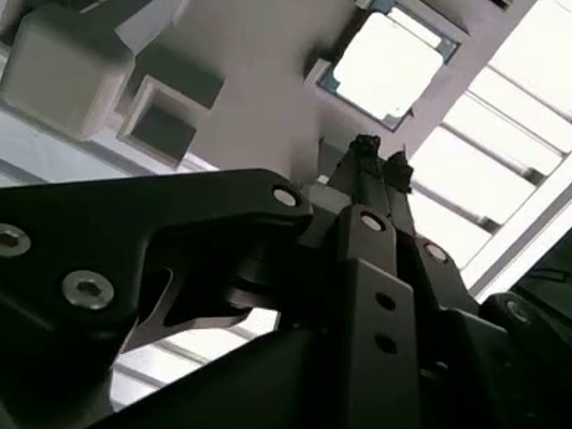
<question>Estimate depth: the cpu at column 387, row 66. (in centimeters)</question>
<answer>~28.2 centimetres</answer>
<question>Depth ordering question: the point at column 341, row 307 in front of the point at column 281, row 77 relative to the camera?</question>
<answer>yes</answer>
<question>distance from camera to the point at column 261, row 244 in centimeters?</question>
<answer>~11.1 centimetres</answer>
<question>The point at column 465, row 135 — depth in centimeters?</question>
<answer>~32.1 centimetres</answer>
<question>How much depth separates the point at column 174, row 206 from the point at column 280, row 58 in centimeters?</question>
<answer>~19.8 centimetres</answer>
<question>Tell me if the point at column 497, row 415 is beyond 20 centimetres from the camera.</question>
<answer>no</answer>
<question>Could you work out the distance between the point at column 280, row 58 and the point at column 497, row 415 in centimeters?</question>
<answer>~24.7 centimetres</answer>
